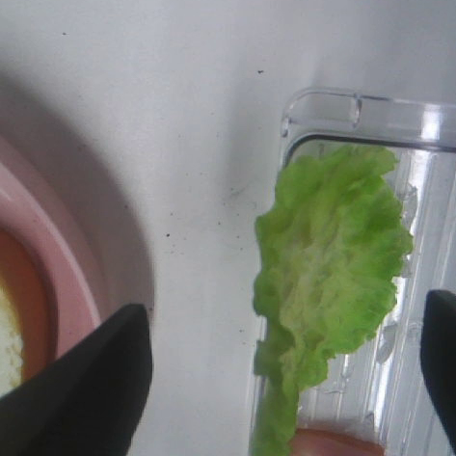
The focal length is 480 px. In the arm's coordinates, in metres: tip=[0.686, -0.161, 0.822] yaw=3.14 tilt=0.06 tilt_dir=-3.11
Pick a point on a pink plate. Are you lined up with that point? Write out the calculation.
Pink plate: pixel (56, 236)
Spot straight below the gripper: (278, 331)
Offset right in the picture ≈ -0.068 m
Offset up in the picture ≈ 0.006 m
Picture right, in the arm's axes = (cos(yaw), sin(yaw)) = (cos(3.14), sin(3.14)) = (-1.000, 0.002)
Picture up, in the arm's axes = (-sin(yaw), cos(yaw)) = (-0.002, -1.000)
Move = offset right × picture right + offset up × picture up = -0.068 × (-1.000, 0.002) + 0.006 × (-0.002, -1.000) = (0.068, -0.006) m
Target = tip + move = (0.686, -0.161) + (0.068, -0.006) = (0.754, -0.167) m
Distance to move = √(0.068² + (-0.006)²) = 0.068 m
Lined up (within 0.02 m)? 0.068 ≥ 0.02, so no
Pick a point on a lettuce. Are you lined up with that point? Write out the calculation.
Lettuce: pixel (334, 241)
Spot straight below the gripper: (278, 331)
Offset right in the picture ≈ 0.026 m
Offset up in the picture ≈ -0.004 m
Picture right, in the arm's axes = (cos(yaw), sin(yaw)) = (cos(3.14), sin(3.14)) = (-1.000, 0.002)
Picture up, in the arm's axes = (-sin(yaw), cos(yaw)) = (-0.002, -1.000)
Move = offset right × picture right + offset up × picture up = 0.026 × (-1.000, 0.002) + (-0.004) × (-0.002, -1.000) = (-0.026, 0.004) m
Target = tip + move = (0.686, -0.161) + (-0.026, 0.004) = (0.660, -0.157) m
Distance to move = √((-0.026)² + 0.004²) = 0.026 m
Lined up (within 0.02 m)? 0.026 ≥ 0.02, so no
